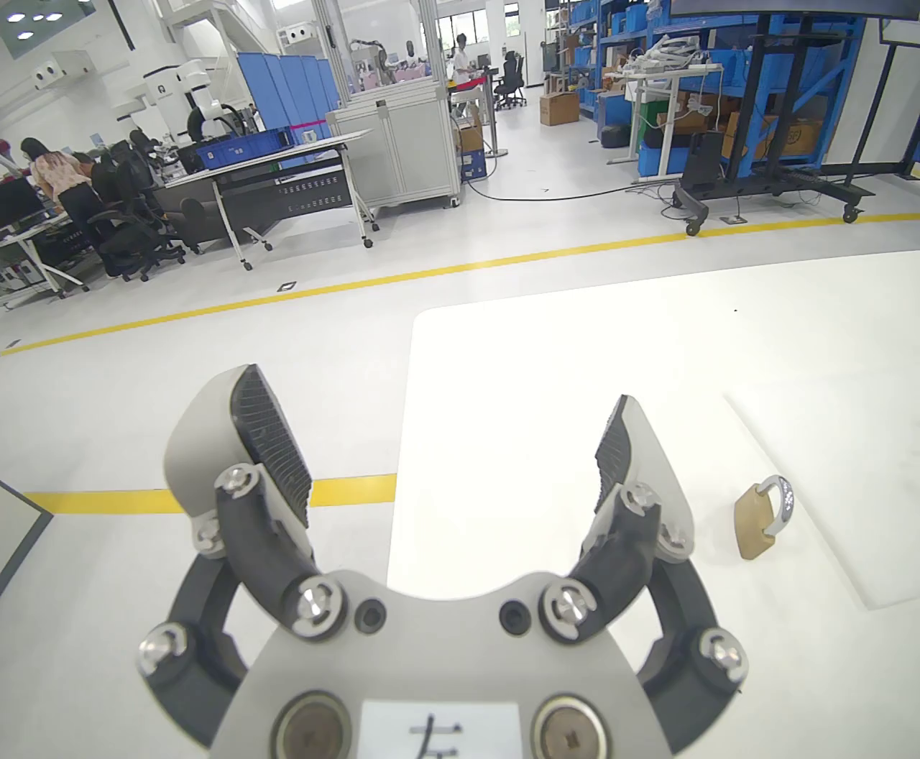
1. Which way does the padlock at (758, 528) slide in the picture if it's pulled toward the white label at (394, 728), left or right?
left
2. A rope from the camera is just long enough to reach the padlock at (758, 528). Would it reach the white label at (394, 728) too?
yes
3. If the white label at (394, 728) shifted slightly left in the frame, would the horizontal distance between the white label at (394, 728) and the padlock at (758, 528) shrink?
no
